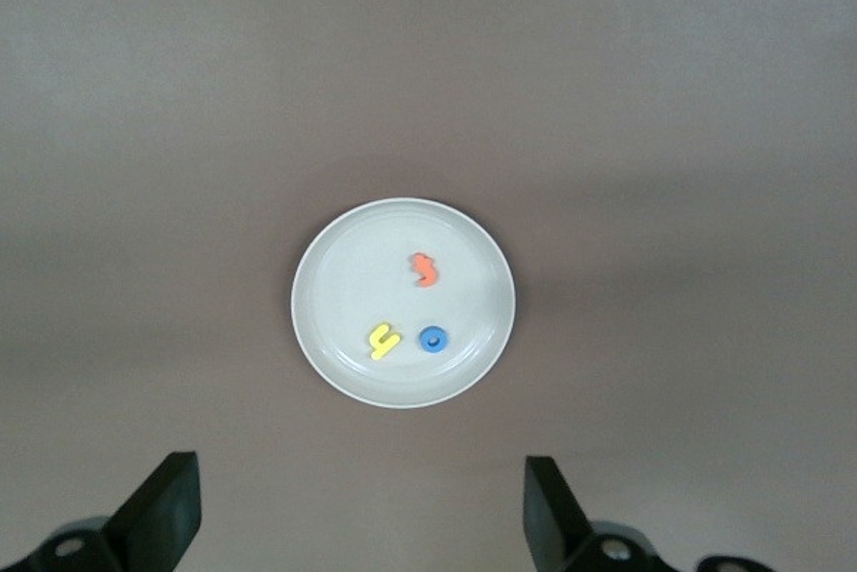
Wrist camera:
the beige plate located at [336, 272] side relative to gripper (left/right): left
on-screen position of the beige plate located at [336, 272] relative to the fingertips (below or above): above
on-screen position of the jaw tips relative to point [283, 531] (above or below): above
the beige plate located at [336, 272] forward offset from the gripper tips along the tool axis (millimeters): 340
